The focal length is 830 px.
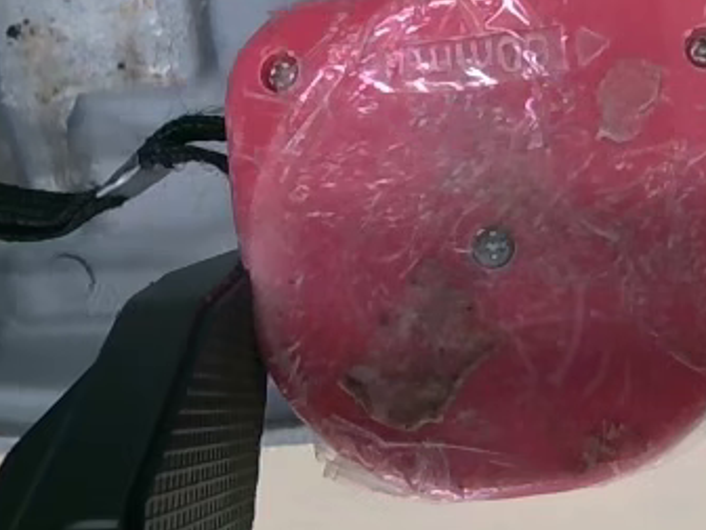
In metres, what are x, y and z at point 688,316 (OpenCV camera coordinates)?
(0.035, 0.006, 0.085)

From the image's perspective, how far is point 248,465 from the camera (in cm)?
9.5

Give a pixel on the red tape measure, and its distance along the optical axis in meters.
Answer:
[488,249], 0.087 meters

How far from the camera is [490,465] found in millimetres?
88

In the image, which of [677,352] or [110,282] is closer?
[677,352]

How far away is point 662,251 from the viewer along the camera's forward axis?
84 mm

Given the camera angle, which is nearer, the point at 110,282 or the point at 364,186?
the point at 364,186

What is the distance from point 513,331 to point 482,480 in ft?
0.053

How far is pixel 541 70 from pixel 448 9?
12mm

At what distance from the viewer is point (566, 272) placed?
0.086 meters

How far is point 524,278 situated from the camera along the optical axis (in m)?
0.087

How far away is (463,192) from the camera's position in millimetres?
86

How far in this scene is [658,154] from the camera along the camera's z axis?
0.083 metres

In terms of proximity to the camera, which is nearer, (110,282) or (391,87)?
(391,87)

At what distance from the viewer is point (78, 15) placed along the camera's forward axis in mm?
119

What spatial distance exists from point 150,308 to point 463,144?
0.036m

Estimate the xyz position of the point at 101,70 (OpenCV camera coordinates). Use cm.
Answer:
(-3.6, -2.8, 12.2)

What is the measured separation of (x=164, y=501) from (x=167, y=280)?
3.1cm
